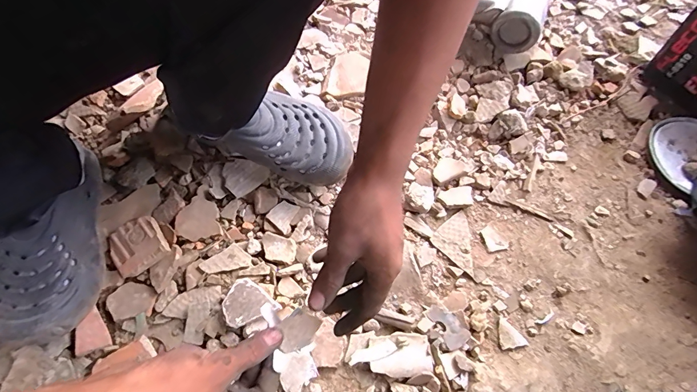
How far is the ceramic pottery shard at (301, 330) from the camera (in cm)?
34.7
